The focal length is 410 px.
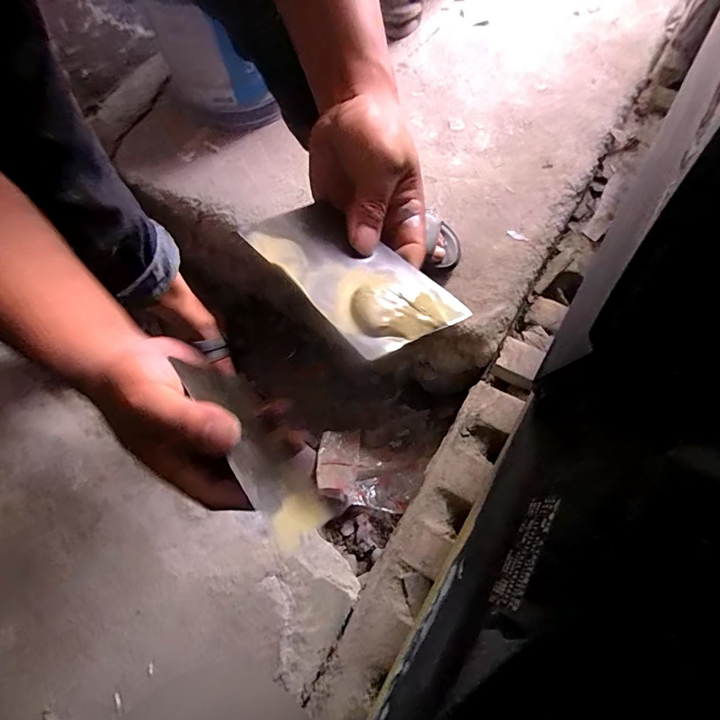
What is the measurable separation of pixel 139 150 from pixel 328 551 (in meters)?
1.012

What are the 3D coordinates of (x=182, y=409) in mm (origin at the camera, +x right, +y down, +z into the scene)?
(-93, 26, 217)

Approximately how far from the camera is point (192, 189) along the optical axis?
833 mm

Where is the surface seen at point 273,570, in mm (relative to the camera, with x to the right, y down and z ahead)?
(-121, 296, 580)

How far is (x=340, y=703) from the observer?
52.9 centimetres

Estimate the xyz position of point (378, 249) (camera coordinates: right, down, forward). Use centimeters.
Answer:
(1.2, -7.2, 27.0)

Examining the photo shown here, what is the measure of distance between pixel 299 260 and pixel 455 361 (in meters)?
0.536

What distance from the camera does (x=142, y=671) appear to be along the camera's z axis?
507 mm

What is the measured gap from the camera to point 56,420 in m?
0.659

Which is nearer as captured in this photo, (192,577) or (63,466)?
(192,577)

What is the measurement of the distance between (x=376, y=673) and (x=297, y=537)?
0.207 m

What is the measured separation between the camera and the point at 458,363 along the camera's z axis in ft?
2.437

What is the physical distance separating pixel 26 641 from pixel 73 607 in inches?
2.45

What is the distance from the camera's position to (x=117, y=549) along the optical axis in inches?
22.13

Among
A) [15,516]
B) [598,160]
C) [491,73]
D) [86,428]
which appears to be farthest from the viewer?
[491,73]

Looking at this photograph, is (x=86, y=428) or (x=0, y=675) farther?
(x=86, y=428)

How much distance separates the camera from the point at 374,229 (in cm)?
26.7

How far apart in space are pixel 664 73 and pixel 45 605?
1.610 m

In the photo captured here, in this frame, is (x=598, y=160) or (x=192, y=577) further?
(x=598, y=160)

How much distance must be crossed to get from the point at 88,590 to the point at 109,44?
3.323ft

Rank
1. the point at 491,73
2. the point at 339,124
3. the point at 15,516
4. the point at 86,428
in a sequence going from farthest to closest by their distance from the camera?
the point at 491,73 → the point at 86,428 → the point at 15,516 → the point at 339,124

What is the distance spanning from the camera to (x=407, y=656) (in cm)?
32.8

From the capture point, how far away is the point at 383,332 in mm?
226
